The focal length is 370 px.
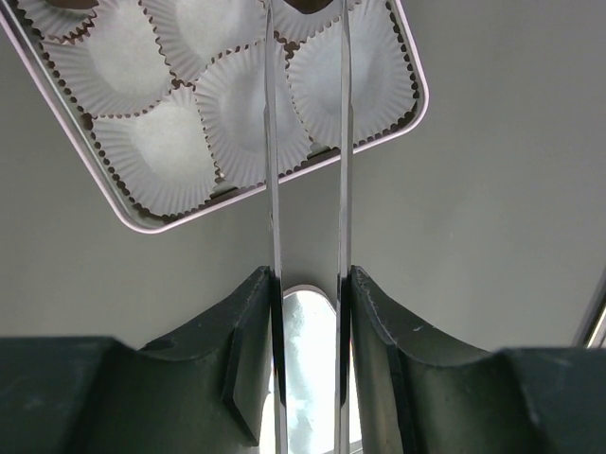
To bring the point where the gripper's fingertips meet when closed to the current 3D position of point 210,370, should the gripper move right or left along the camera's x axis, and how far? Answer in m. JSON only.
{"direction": "left", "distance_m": 0.017}

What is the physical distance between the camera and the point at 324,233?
0.271m

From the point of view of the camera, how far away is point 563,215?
0.872 ft

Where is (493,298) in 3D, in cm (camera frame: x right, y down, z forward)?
(14.6, 5.6, 28.9)

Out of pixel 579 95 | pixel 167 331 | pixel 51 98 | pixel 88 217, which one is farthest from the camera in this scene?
pixel 167 331

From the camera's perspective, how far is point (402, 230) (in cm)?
27.0

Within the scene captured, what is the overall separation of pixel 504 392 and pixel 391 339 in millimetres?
43

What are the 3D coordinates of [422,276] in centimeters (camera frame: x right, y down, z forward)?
(8.8, 3.8, 28.2)

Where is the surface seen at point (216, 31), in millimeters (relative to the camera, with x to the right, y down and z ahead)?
(-50, -106, 199)

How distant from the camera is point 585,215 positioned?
266mm

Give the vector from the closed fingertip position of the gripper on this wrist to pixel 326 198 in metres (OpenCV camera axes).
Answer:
(0.012, -0.040, 0.113)

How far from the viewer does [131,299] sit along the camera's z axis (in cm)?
29.1

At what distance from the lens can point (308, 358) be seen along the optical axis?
304 mm

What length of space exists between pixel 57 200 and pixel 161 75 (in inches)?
5.21

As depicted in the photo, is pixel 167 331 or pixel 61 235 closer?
pixel 61 235

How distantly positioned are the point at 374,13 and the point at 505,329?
25.5 cm

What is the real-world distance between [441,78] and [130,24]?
0.187 meters

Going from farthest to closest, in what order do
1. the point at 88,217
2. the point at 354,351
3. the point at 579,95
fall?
the point at 88,217 → the point at 579,95 → the point at 354,351

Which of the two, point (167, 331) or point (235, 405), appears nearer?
point (235, 405)

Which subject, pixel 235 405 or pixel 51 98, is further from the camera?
pixel 51 98

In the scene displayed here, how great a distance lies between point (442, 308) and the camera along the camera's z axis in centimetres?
29.2

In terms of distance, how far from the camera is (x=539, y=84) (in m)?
0.237

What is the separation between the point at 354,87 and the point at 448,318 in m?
0.192

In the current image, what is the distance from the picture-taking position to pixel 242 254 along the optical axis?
27.7 cm

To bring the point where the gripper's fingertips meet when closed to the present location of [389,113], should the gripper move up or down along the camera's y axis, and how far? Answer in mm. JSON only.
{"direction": "up", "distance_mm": 83}

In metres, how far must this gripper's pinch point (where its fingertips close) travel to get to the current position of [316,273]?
0.133

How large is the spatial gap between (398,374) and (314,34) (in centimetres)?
18.8
